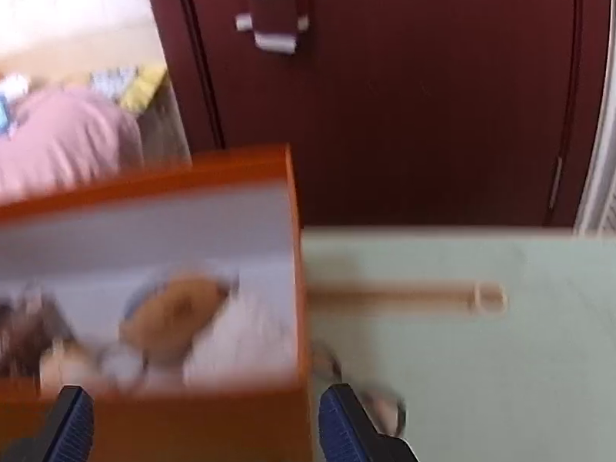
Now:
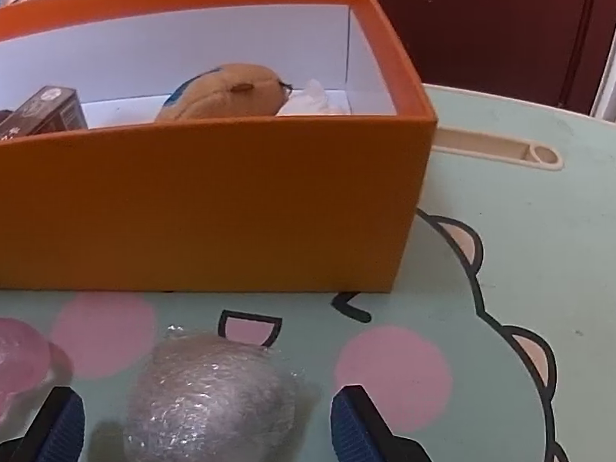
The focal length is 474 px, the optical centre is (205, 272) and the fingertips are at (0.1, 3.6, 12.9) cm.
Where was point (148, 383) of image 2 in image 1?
out of view
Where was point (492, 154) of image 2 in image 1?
[432, 310]
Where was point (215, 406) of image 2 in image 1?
out of view
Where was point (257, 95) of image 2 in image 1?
[195, 314]
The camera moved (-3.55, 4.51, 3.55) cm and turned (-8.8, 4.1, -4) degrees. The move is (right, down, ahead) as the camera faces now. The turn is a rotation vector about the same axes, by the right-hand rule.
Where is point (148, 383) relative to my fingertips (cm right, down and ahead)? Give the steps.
In image 1: out of view, so can't triangulate
Estimated depth ≈ 10.9 cm
Right of the camera = (x - centre x) * depth / focal length = (148 - 205) * 10.9 / 474 = -1.3 cm
Down from the camera = (y - centre y) * depth / focal length = (383 - 272) * 10.9 / 474 = 2.6 cm
Offset = (right, down, depth) - fingertips = (-1.3, 2.6, 10.9) - (0.1, 3.6, 12.9) = (-1.4, -1.0, -2.0) cm
Between the fingers? maybe
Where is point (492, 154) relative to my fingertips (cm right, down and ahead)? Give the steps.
In image 1: (432, 310)
Lens distortion: too large to triangulate
Estimated depth ≈ 18.5 cm
Right of the camera ≈ 13.3 cm
Down from the camera ≈ -5.5 cm
Offset = (right, down, depth) - fingertips = (13.3, -5.5, 18.5) - (0.1, 3.6, 12.9) = (13.2, -9.1, 5.6) cm
Between the fingers? no
